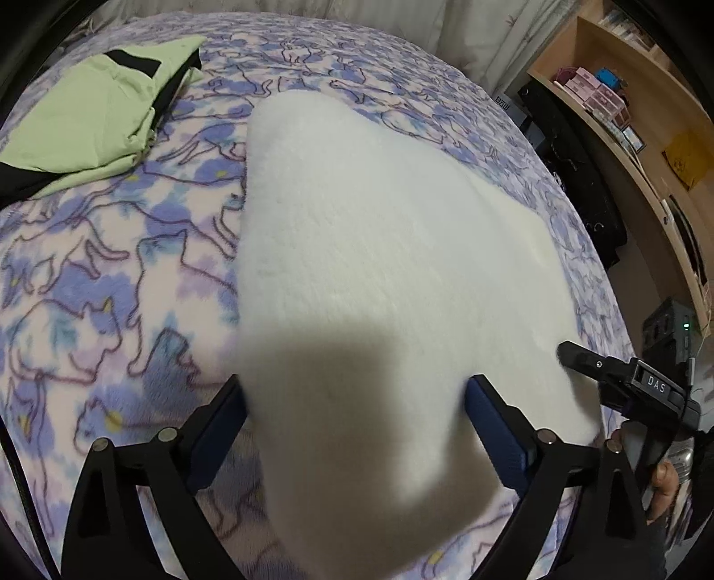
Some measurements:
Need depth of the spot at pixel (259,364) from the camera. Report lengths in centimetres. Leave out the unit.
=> 8.8
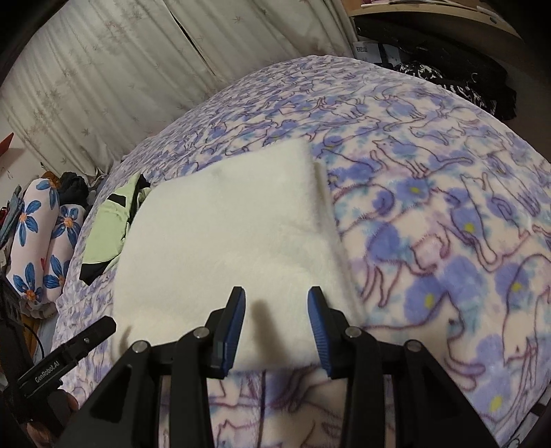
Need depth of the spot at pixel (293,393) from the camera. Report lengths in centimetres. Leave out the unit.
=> 13.5
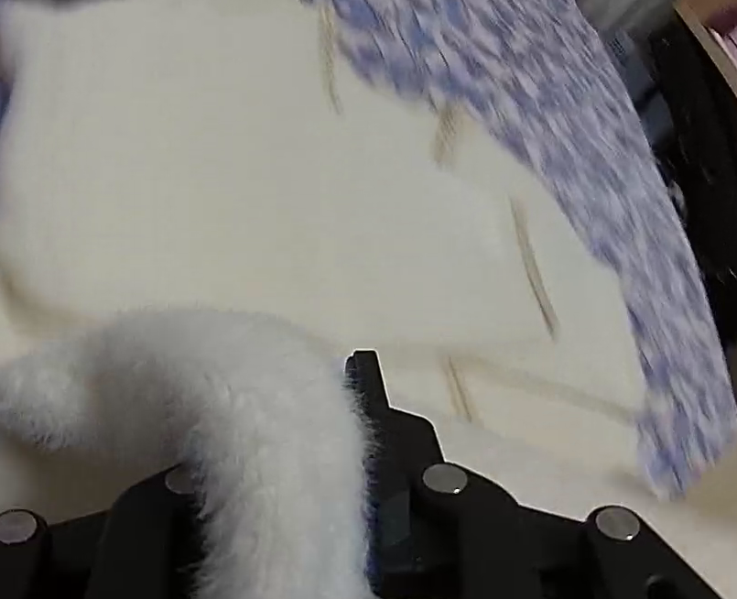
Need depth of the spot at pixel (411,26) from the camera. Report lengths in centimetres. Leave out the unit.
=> 57.4
